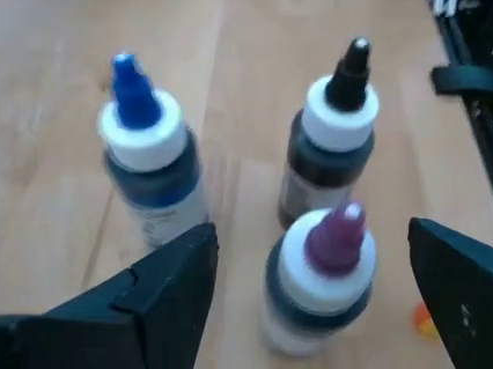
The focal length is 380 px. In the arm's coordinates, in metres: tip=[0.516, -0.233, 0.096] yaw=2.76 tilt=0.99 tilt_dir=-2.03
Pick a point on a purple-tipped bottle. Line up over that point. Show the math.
Purple-tipped bottle: at (322, 267)
Where the gripper would land: (310, 230)
Gap right in the picture ~ 0.001 m
Gap up in the picture ~ -0.013 m
Picture right, in the arm's axes = (cos(yaw), sin(yaw)) = (cos(2.76), sin(2.76)) = (-0.928, 0.372)
Picture up, in the arm's axes = (-sin(yaw), cos(yaw)) = (-0.372, -0.928)
Move = gap right * picture right + gap up * picture up = 0.001 * (-0.928, 0.372) + (-0.013) * (-0.372, -0.928) = (0.004, 0.012) m
Goal = tip + move = (0.516, -0.233) + (0.004, 0.012) = (0.520, -0.221) m
Distance to move = sqrt(0.004**2 + 0.012**2) = 0.013 m
Lined up before moving (within 0.02 m)? 0.013 < 0.02, so yes
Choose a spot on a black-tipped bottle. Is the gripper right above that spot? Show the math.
Black-tipped bottle: at (331, 126)
Where the gripper would land: (310, 230)
Gap right in the picture ~ 0.009 m
Gap up in the picture ~ 0.039 m
Picture right, in the arm's axes = (cos(yaw), sin(yaw)) = (cos(2.76), sin(2.76)) = (-0.928, 0.372)
Picture up, in the arm's axes = (-sin(yaw), cos(yaw)) = (-0.372, -0.928)
Move = gap right * picture right + gap up * picture up = 0.009 * (-0.928, 0.372) + 0.039 * (-0.372, -0.928) = (-0.023, -0.033) m
Goal = tip + move = (0.516, -0.233) + (-0.023, -0.033) = (0.493, -0.266) m
Distance to move = sqrt((-0.023)**2 + (-0.033)**2) = 0.040 m
Lined up (within 0.02 m)? 0.040 >= 0.02, so no
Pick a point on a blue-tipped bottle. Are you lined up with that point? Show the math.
Blue-tipped bottle: at (145, 150)
Where the gripper would land: (310, 230)
Gap right in the picture ~ -0.053 m
Gap up in the picture ~ 0.026 m
Picture right, in the arm's axes = (cos(yaw), sin(yaw)) = (cos(2.76), sin(2.76)) = (-0.928, 0.372)
Picture up, in the arm's axes = (-sin(yaw), cos(yaw)) = (-0.372, -0.928)
Move = gap right * picture right + gap up * picture up = -0.053 * (-0.928, 0.372) + 0.026 * (-0.372, -0.928) = (0.040, -0.044) m
Goal = tip + move = (0.516, -0.233) + (0.040, -0.044) = (0.556, -0.277) m
Distance to move = sqrt(0.040**2 + (-0.044)**2) = 0.059 m
Lined up (within 0.02 m)? 0.059 >= 0.02, so no
